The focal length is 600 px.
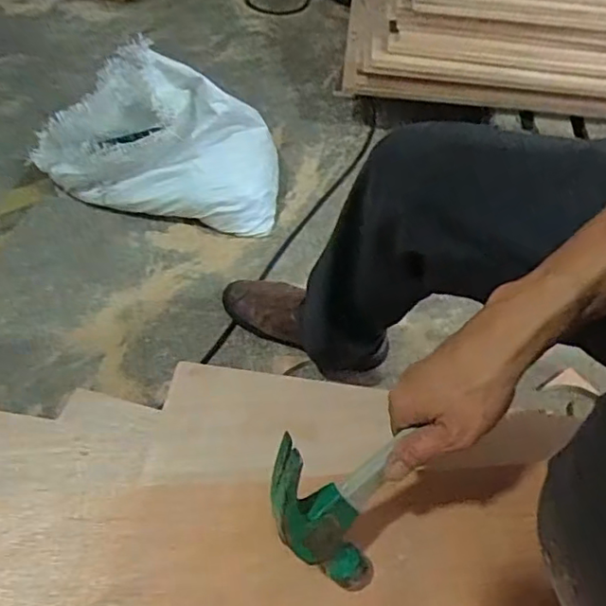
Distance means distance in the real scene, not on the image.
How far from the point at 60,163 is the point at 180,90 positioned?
267 millimetres

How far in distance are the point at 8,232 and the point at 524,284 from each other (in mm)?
1043

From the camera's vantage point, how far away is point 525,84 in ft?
4.281

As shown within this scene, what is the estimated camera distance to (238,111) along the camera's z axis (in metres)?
1.146

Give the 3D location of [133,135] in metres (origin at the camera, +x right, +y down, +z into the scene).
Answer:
(-0.344, -0.339, 1.211)

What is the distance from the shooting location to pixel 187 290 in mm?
1029

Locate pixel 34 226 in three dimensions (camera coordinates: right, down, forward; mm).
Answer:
(-523, -148, 1165)

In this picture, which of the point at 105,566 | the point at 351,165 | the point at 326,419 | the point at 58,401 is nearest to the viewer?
the point at 105,566

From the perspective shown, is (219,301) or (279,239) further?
(279,239)

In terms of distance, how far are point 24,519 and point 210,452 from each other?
162 millimetres

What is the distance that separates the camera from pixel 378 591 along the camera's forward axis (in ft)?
1.512

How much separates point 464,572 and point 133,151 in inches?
35.17

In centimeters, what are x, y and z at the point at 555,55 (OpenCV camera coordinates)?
(53.7, -52.7, 127.2)

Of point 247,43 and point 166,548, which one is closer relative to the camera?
point 166,548

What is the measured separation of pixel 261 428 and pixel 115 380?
1.318ft

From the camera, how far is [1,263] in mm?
1056

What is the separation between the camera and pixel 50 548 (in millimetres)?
473

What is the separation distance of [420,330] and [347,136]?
62.9 cm

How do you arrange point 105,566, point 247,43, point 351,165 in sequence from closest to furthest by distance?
point 105,566
point 351,165
point 247,43

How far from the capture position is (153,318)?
3.203 ft

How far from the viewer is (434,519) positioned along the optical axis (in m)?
0.503

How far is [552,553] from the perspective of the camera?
0.612 ft
